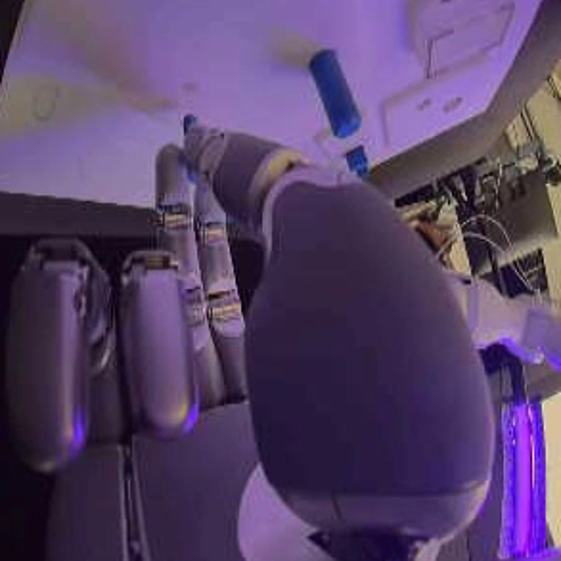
1. is there a blue peg here
Yes.
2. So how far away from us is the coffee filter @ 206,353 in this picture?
Not found.
